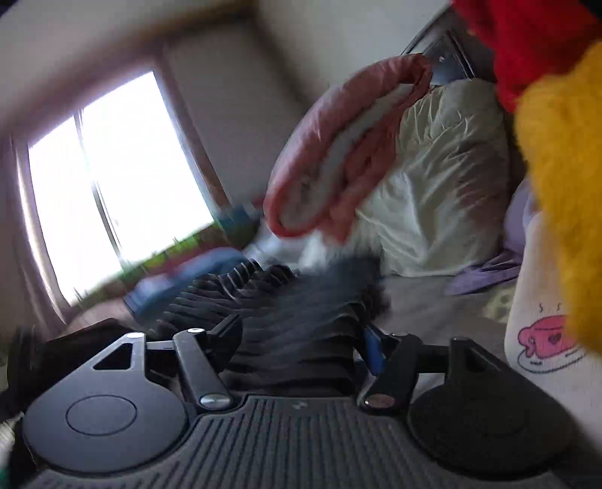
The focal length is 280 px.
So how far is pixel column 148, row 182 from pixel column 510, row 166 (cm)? 176.4
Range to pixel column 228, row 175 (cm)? 152.4
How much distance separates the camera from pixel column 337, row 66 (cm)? 113.1
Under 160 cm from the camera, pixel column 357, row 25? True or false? True
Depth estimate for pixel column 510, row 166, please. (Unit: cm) 32.1
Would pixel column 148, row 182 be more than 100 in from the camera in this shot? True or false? False
